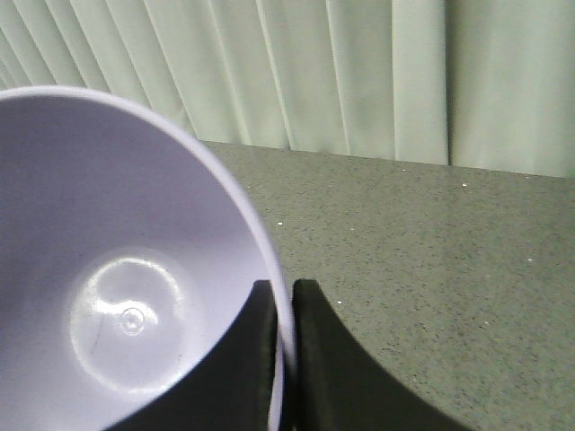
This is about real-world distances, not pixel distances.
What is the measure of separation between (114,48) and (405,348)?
916 millimetres

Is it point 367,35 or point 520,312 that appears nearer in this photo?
point 520,312

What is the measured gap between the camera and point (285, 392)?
0.098 meters

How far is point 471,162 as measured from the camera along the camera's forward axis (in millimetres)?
746

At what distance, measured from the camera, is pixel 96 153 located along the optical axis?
145mm

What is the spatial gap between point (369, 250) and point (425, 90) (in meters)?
0.266

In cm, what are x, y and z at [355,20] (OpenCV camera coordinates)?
(10.6, -28.2, 69.4)

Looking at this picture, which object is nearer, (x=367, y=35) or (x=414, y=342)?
(x=414, y=342)

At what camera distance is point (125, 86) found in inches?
43.54

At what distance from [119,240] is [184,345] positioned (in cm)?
4.7

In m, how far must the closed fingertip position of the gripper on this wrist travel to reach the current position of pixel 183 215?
0.059

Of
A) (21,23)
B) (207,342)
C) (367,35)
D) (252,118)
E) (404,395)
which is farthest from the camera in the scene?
(21,23)

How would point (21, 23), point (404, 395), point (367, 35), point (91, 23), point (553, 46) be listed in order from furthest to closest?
point (21, 23), point (91, 23), point (367, 35), point (553, 46), point (404, 395)

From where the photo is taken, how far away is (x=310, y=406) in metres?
0.072

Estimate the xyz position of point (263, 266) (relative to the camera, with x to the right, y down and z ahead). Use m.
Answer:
(-0.007, 0.020, 0.140)

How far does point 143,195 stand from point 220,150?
0.859 m

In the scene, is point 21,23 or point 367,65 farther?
point 21,23

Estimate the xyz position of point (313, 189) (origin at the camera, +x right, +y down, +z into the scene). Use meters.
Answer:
(0.048, -0.021, 0.799)

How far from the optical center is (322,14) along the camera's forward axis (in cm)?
73.3

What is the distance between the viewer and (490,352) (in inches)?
18.61

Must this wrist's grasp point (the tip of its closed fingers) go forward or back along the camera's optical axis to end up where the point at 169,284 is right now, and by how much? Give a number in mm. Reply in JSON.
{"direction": "forward", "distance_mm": 53}

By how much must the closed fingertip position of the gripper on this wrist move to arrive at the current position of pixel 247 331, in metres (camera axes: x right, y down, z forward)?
(-0.008, -0.004, -0.032)

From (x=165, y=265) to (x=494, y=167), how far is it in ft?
2.227

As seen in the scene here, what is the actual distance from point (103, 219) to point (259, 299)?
9.0 centimetres

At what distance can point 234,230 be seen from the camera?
0.488 feet

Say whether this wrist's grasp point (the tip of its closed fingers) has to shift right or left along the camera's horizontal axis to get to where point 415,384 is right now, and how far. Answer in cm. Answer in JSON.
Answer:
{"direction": "right", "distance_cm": 13.2}

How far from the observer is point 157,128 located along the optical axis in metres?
0.122
